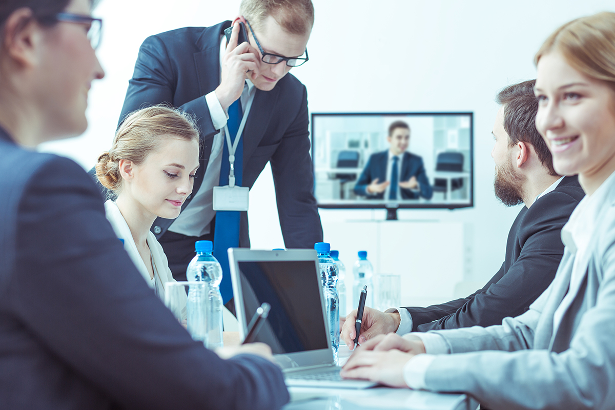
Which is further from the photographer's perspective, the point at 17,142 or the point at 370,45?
the point at 370,45

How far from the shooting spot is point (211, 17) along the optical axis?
4602 millimetres

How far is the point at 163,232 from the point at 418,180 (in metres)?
2.58

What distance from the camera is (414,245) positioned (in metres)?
3.99

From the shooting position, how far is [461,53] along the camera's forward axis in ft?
14.8

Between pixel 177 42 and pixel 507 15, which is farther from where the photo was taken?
pixel 507 15

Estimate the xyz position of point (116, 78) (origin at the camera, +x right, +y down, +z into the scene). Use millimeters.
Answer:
(-1594, -1056, 4562)

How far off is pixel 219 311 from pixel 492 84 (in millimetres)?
3799

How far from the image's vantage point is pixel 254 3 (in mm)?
1976

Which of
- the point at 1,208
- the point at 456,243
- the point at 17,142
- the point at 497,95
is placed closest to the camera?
the point at 1,208

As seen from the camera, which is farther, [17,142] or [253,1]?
[253,1]

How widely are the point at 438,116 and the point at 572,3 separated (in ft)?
5.13

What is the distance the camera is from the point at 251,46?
200 centimetres

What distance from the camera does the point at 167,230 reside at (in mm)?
2145

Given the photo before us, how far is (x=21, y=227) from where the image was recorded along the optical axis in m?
0.55

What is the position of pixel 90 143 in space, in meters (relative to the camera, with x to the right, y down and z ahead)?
(-1.79, -0.51, 4.54)

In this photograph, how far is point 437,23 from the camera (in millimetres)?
4543

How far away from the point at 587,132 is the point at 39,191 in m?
0.90

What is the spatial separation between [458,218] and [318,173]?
1.24 m

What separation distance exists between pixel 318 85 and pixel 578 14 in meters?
2.19

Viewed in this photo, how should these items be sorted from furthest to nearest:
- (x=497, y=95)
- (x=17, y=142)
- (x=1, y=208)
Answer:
(x=497, y=95), (x=17, y=142), (x=1, y=208)

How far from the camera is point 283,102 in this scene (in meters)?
2.30

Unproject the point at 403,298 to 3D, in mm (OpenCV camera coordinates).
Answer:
(697, 678, 3994)
